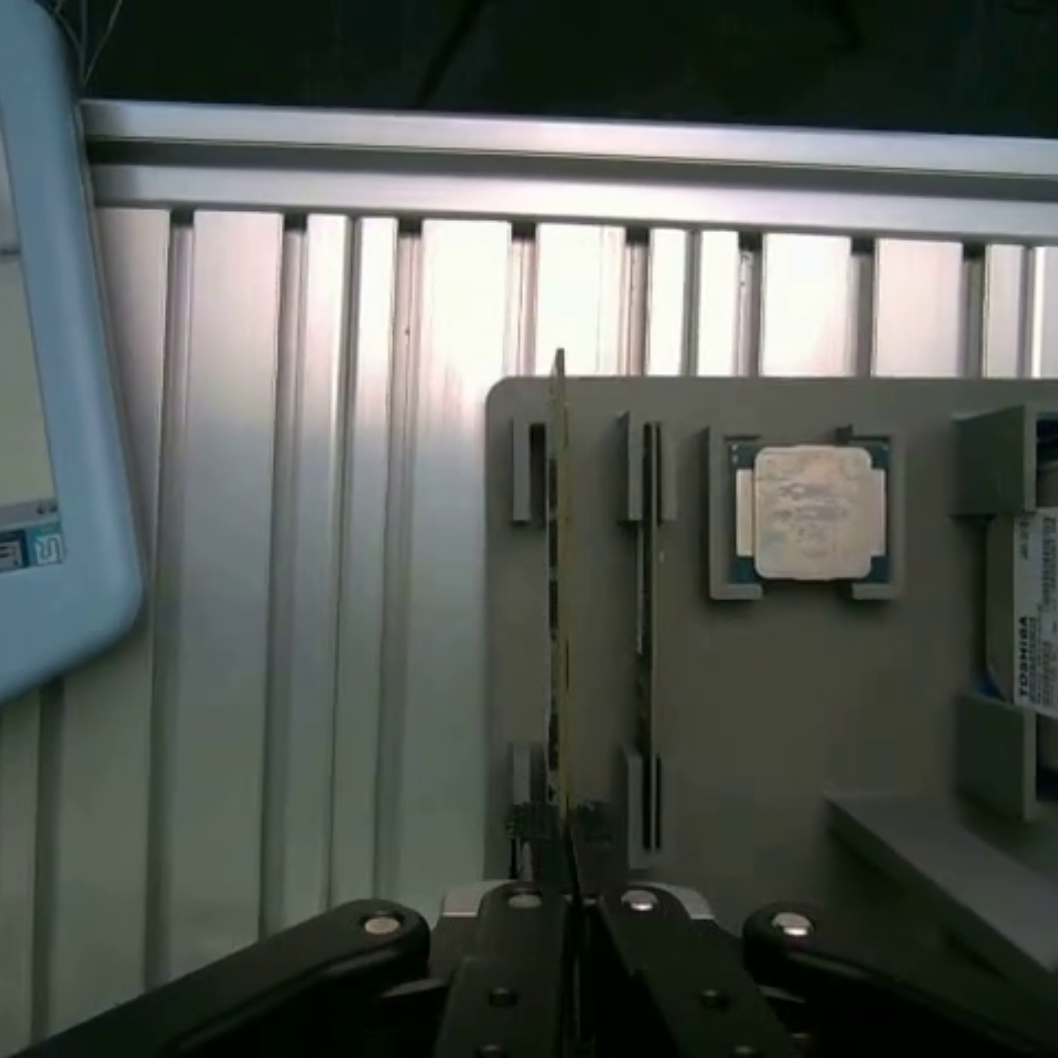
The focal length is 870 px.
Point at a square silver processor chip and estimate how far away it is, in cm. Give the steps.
Pixel: (807, 497)
Edges: (737, 513), (884, 513)
Span in the image = 884 − 737 = 147 px
Real span ≈ 4.9 cm
Depth = focal length × real span / span in the image = 870 × 4.9 / 147 = 29.0 cm
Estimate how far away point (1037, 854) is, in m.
0.296
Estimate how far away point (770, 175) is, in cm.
30.5
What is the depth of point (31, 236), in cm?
27.0
